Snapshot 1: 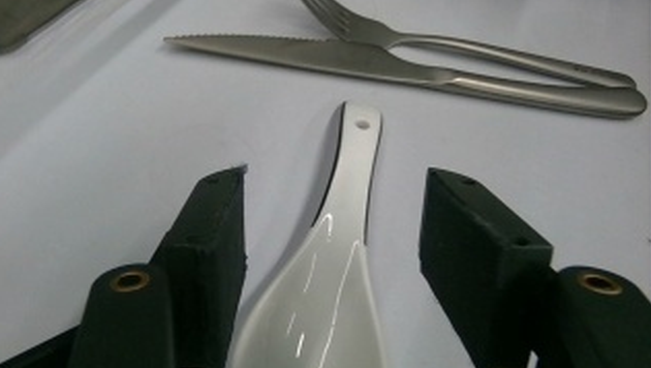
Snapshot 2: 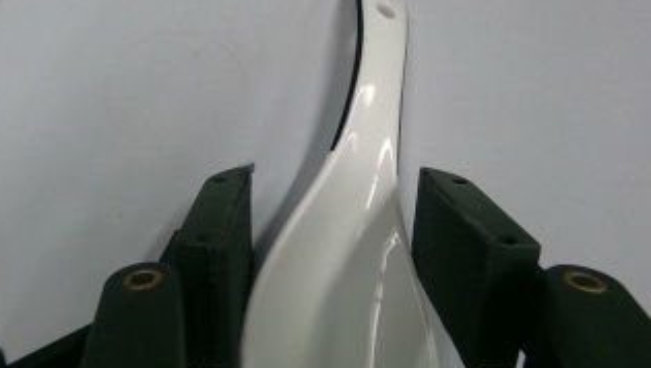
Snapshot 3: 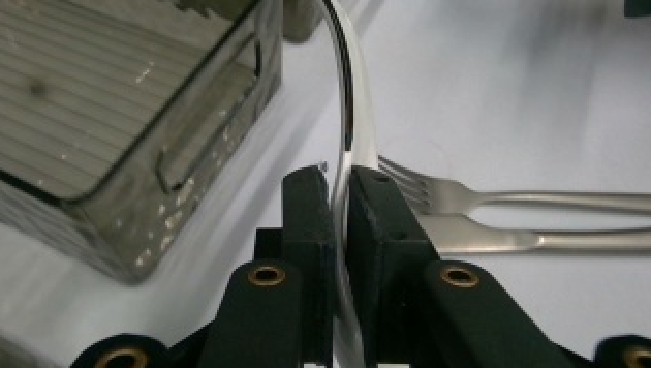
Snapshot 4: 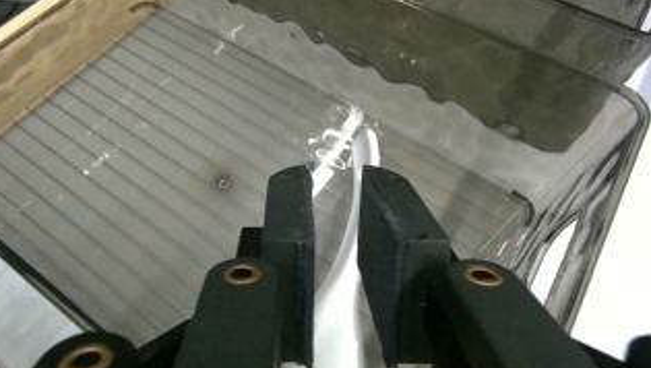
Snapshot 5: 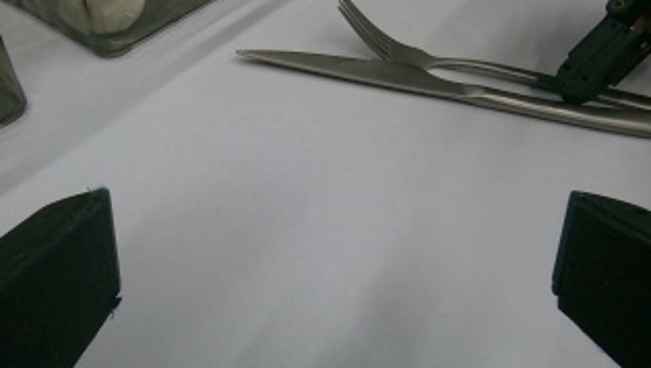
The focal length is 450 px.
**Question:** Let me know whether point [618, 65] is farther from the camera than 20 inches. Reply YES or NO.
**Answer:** NO

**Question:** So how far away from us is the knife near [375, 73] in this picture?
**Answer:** about 9.3 inches

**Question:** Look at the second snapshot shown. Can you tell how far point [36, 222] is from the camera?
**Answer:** about 4.1 inches

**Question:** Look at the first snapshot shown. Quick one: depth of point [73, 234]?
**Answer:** about 5.5 inches

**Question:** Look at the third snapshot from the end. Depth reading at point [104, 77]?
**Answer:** about 10.4 inches

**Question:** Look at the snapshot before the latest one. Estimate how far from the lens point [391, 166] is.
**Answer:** about 8.7 inches

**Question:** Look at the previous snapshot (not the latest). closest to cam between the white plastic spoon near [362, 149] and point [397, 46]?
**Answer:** point [397, 46]

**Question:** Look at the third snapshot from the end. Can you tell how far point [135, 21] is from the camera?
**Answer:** about 11.5 inches

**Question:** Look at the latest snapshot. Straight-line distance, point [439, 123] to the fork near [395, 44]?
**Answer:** about 2.4 inches

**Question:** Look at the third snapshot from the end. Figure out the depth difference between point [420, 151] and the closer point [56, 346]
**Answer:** about 2.9 inches

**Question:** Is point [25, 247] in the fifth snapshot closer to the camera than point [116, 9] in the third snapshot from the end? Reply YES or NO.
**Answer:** YES

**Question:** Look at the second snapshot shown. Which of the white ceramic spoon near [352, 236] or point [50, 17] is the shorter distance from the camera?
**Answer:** the white ceramic spoon near [352, 236]

